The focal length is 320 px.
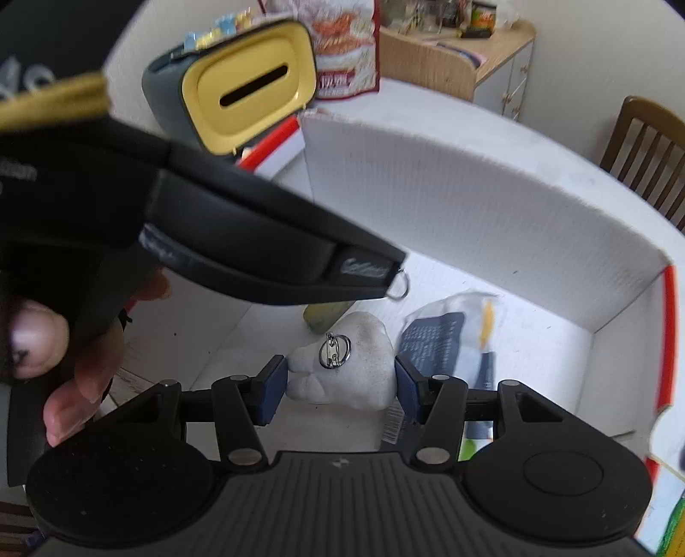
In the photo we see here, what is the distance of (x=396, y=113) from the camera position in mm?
380

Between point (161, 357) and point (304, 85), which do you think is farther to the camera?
point (304, 85)

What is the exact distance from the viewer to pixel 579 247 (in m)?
0.160

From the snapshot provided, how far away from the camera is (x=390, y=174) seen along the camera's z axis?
8.27 inches

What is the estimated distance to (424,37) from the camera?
49.1 centimetres

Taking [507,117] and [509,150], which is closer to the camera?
[509,150]

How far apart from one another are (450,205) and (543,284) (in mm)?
94

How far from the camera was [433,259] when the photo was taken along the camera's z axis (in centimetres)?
25.5

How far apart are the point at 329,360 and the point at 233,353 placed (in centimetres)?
12.9

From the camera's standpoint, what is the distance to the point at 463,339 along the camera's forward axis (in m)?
0.160

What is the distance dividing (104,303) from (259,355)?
16.5 cm

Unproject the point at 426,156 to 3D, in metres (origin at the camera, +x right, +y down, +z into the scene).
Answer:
(0.054, -0.080, 0.183)

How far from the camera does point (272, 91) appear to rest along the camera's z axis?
0.330 metres

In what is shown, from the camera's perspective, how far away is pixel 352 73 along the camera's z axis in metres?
0.372

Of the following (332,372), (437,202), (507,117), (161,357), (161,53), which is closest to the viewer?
(332,372)

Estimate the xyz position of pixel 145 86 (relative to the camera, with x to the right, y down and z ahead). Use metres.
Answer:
(-0.238, -0.245, 0.284)

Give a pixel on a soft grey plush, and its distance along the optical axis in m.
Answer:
[359, 368], 0.128 m

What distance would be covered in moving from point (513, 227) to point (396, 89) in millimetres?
346
